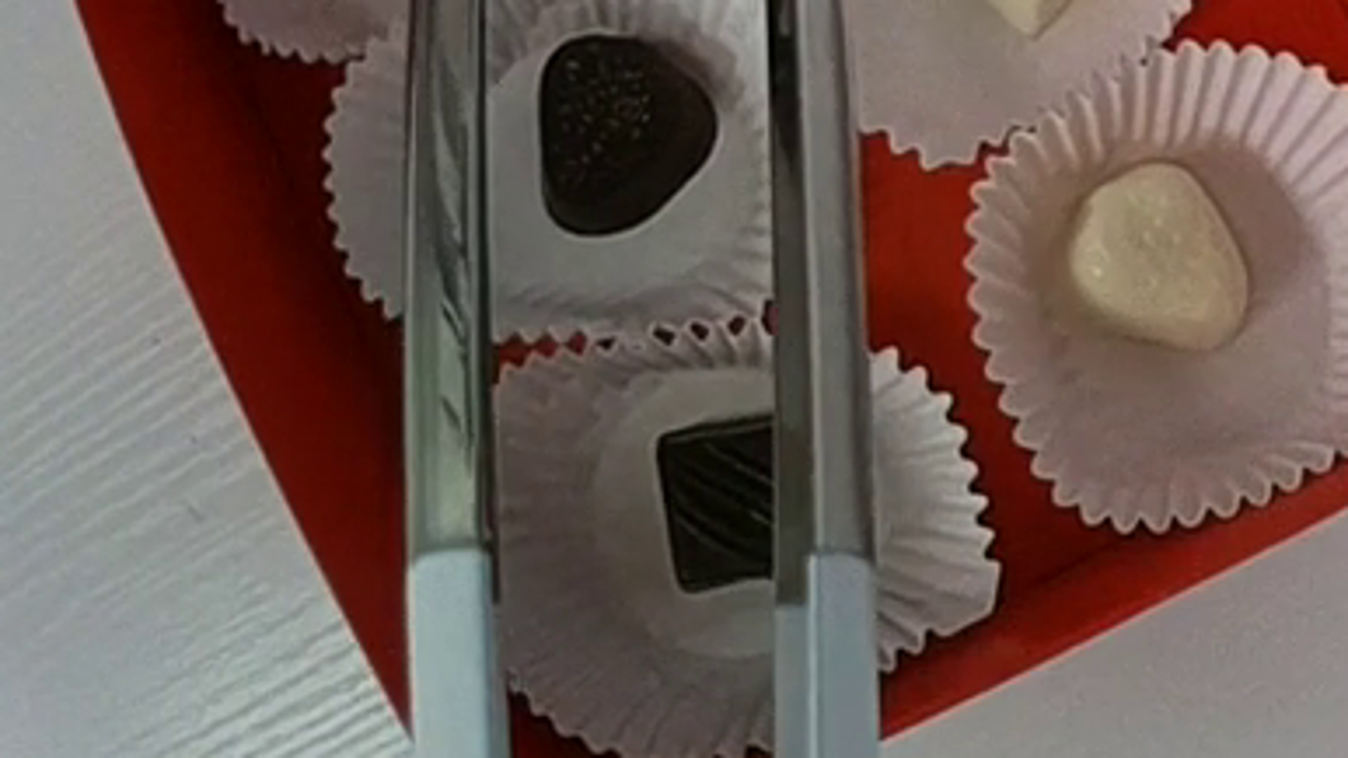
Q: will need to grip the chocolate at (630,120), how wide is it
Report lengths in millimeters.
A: approximately 29 mm
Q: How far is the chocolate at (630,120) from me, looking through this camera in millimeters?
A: approximately 183 mm
